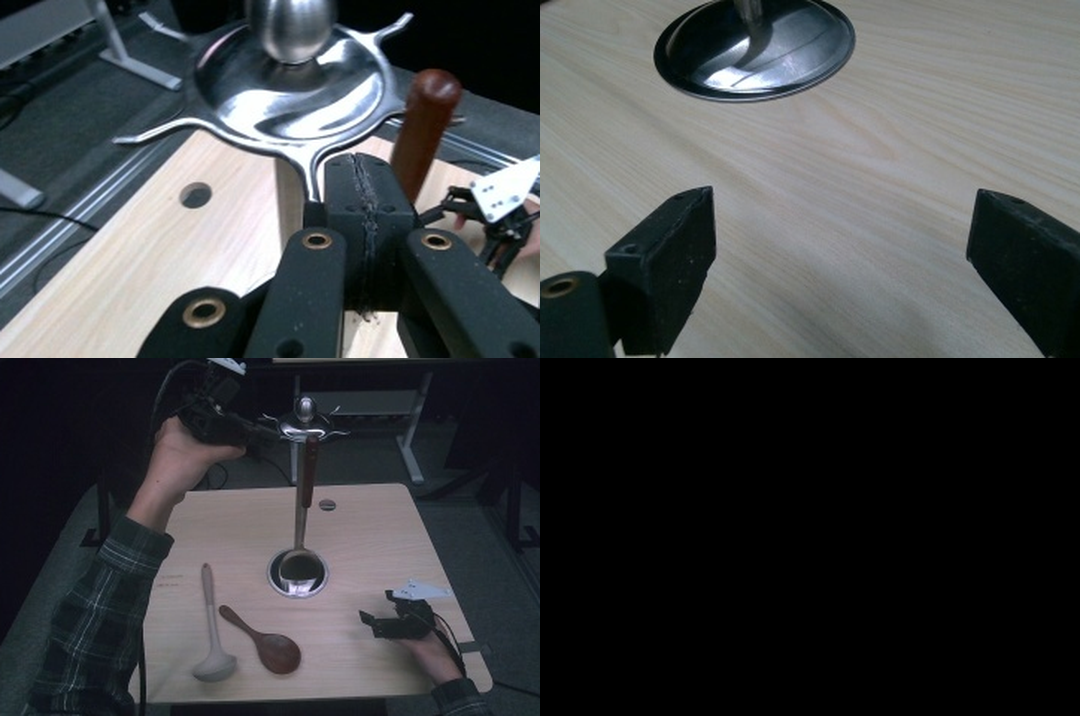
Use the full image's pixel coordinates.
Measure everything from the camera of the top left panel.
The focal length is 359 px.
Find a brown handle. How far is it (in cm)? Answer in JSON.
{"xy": [422, 129], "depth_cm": 13.3}
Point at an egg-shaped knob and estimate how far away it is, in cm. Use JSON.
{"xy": [292, 13], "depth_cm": 11.1}
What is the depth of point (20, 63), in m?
1.753
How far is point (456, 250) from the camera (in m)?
0.069
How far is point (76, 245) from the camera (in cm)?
118.7
